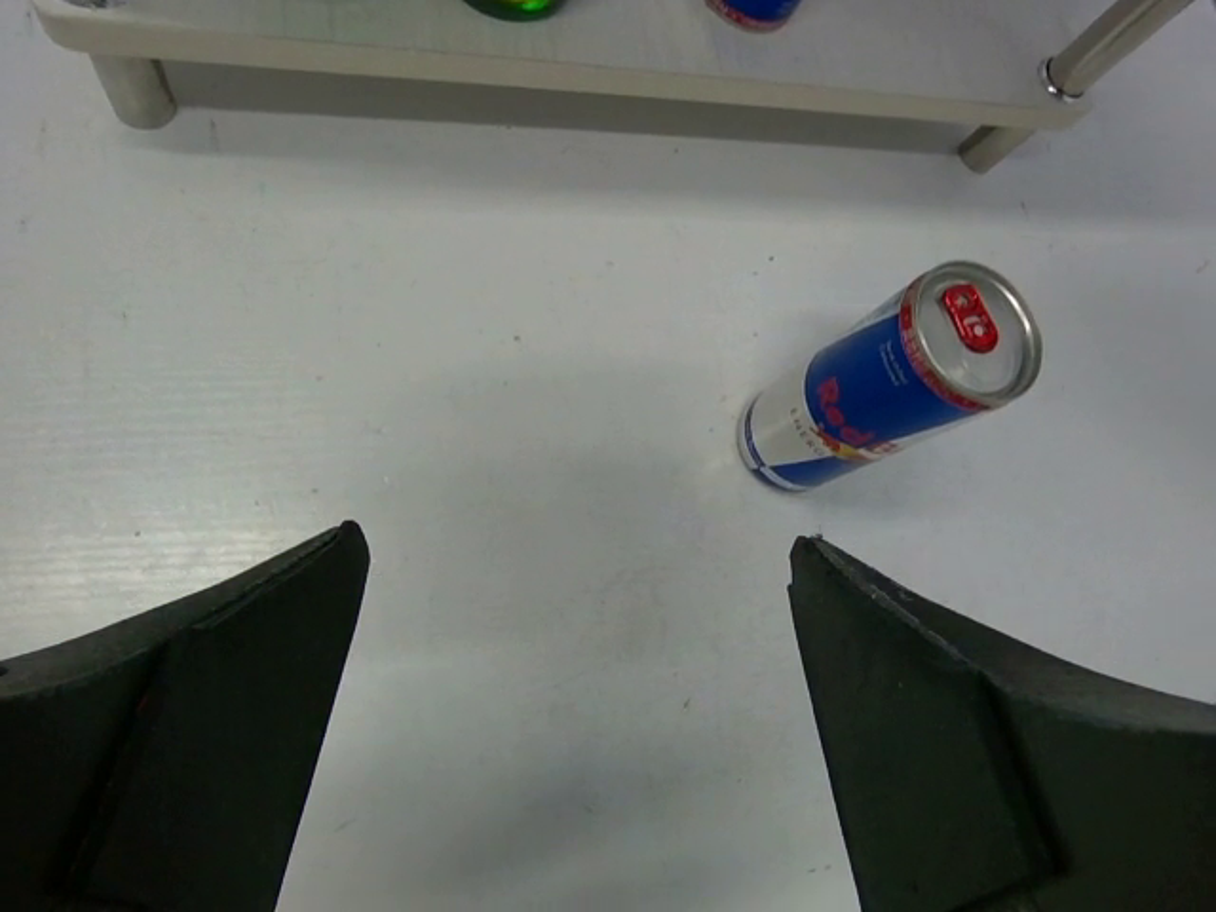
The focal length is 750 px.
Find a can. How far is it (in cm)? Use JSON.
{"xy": [947, 352], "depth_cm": 24.2}
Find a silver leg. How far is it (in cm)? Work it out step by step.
Pixel: (137, 90)
Opposite edges: (108, 98), (163, 76)
Size in the image = √((163 − 108)² + (98 − 76)²) = 59 px
Physical size ≈ 2.4 cm
Distance from the camera = focal length × physical size ÷ size in the image = 750 × 2.4 ÷ 59 = 30.5 cm
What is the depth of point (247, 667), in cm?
10.2
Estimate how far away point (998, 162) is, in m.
0.470
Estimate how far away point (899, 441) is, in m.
0.279
